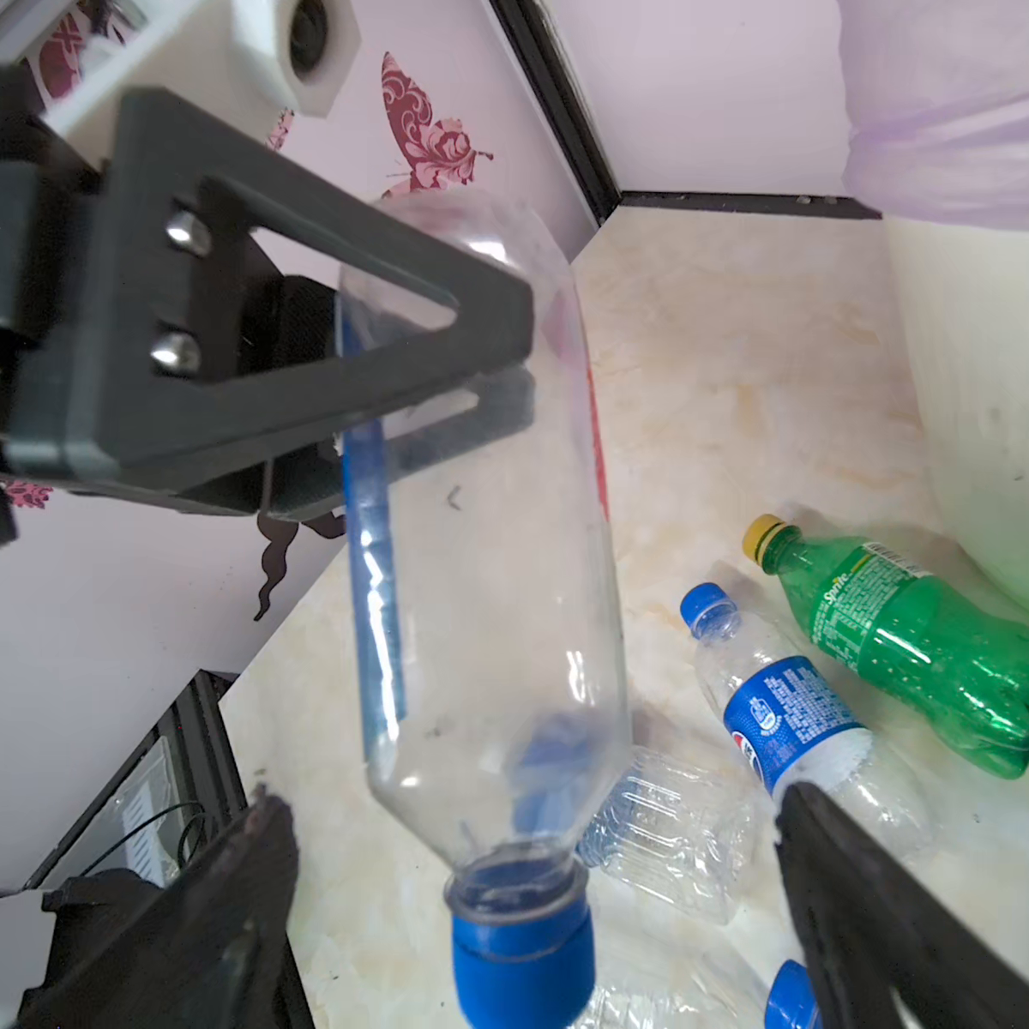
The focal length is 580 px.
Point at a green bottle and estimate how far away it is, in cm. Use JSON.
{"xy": [967, 666], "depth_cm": 25.2}
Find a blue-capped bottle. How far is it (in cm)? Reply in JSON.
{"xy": [802, 737], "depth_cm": 26.6}
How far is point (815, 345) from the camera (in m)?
0.448
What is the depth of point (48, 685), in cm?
57.6
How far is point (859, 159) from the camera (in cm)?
18.5
